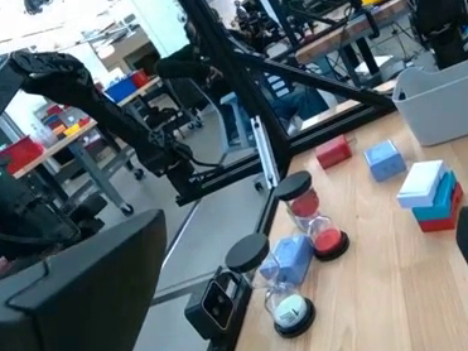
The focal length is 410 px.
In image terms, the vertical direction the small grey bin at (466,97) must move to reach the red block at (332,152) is down.
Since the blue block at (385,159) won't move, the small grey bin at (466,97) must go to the left in the image to meet it.
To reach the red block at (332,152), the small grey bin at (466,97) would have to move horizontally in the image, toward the left.
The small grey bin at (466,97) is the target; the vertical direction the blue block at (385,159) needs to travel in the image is up.
